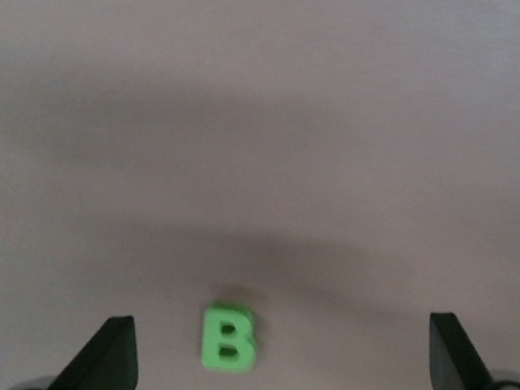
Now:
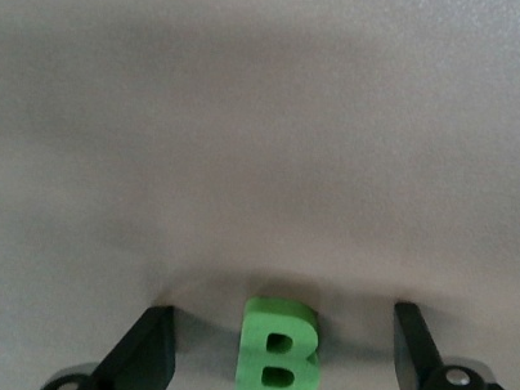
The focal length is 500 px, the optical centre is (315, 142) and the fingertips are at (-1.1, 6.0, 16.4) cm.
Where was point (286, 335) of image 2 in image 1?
[232, 324]
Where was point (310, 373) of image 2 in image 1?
[250, 351]
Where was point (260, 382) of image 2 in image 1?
[217, 358]
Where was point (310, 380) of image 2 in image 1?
[250, 355]
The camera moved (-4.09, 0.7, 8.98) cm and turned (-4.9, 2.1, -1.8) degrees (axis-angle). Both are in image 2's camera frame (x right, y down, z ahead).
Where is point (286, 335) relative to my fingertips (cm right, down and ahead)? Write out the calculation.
Same point in image 1: (232, 324)
Lens distortion: small
Corrected for the turn = (232, 324) rotated by (4.9, -2.1, 1.8) degrees = (211, 275)
Shift in x = 211 − 286 = -75 px
Pixels from centre = 211 − 315 = -104 px
Depth = (focal length × move right − pixels from centre × move ahead) / shift = (500 × (-4.09) − (-104) × 8.98) / (-75) = (-2045 − (-933.92)) / (-75) = -1111.08 / (-75) = 14.8 cm
Right of the camera = (x − centre x) × depth / focal length = (286 − 315) × 14.8 / 500 = -0.9 cm
Down from the camera = (y − centre y) × depth / focal length = (335 − 142) × 14.8 / 500 = 5.7 cm
From the fingertips = (right, down, depth) − fingertips = (-0.9, 5.7, 14.8) − (-1.1, 6.0, 16.4) = (0.2, -0.3, -1.6) cm
Between the fingers? yes
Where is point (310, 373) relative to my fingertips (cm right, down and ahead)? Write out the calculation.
Same point in image 1: (250, 351)
Lens distortion: small
Corrected for the turn = (250, 351) rotated by (4.9, -2.1, 1.8) degrees = (228, 301)
Shift in x = 228 − 310 = -82 px
Pixels from centre = 228 − 315 = -87 px
Depth = (focal length × move right − pixels from centre × move ahead) / shift = (500 × (-4.09) − (-87) × 8.98) / (-82) = (-2045 − (-781.26)) / (-82) = -1263.74 / (-82) = 15.4 cm
Right of the camera = (x − centre x) × depth / focal length = (310 − 315) × 15.4 / 500 = -0.2 cm
Down from the camera = (y − centre y) × depth / focal length = (373 − 142) × 15.4 / 500 = 7.1 cm
From the fingertips = (right, down, depth) − fingertips = (-0.2, 7.1, 15.4) − (-1.1, 6.0, 16.4) = (0.9, 1.1, -1.0) cm
Between the fingers? maybe
